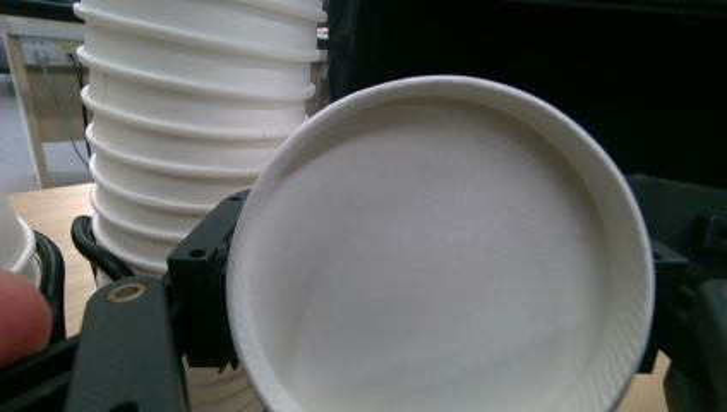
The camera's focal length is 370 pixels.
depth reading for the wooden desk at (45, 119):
126.6 cm.
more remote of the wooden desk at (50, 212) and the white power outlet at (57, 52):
The white power outlet.
